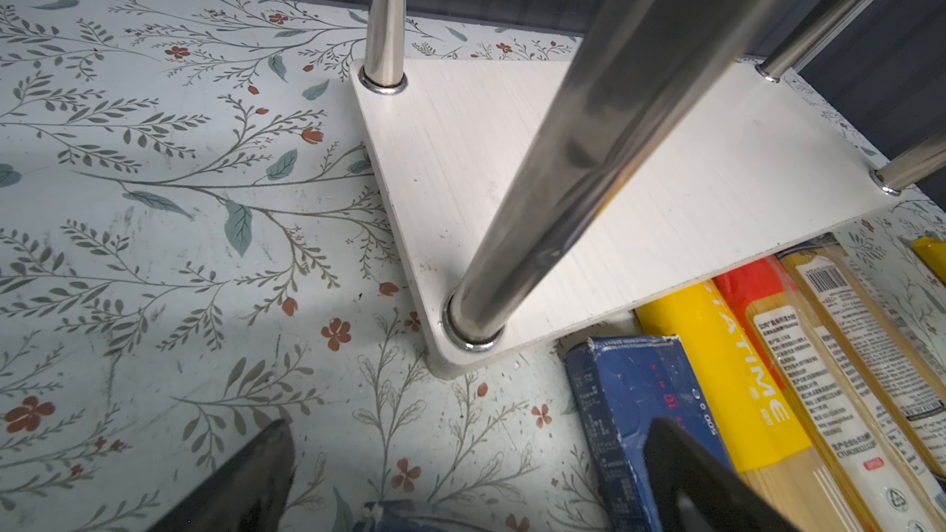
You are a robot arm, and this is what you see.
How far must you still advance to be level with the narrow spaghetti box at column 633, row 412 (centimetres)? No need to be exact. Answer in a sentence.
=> Along the tool axis, the narrow spaghetti box at column 633, row 412 sits beyond the tool tip by 7 cm.
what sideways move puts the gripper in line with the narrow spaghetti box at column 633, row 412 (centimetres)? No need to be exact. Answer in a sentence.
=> For the fingers to line up with the narrow spaghetti box at column 633, row 412, the hand should shift 9 cm right.
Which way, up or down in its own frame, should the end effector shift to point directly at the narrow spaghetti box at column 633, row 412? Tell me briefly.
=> Move the gripper down.
